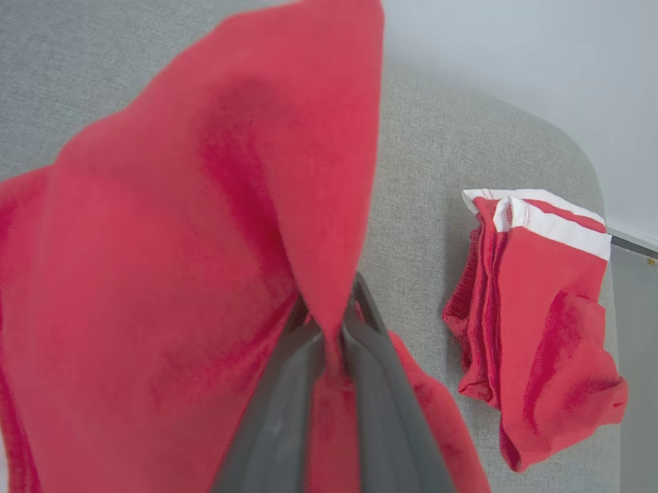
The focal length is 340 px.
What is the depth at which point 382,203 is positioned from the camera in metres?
0.240

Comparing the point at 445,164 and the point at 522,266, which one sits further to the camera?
the point at 445,164

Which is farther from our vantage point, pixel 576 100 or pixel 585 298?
pixel 576 100

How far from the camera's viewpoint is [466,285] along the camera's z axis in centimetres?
22.5

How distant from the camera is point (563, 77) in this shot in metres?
0.424

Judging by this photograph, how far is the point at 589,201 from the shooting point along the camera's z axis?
1.096ft

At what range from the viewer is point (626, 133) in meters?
0.476

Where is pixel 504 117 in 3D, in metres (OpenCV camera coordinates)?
(0.169, -0.125, 0.325)

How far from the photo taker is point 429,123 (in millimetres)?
283

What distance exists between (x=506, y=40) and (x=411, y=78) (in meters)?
0.199

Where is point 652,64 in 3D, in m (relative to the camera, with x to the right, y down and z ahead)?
(0.384, -0.219, 0.381)

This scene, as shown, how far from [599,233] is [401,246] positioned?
0.535 ft

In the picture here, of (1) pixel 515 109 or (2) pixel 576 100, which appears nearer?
(1) pixel 515 109

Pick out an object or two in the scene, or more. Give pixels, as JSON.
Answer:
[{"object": "white band", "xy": [562, 226]}]

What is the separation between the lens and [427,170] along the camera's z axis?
10.41 inches

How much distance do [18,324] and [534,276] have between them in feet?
0.884

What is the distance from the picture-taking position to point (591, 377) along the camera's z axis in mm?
206

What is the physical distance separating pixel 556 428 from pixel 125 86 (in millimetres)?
333
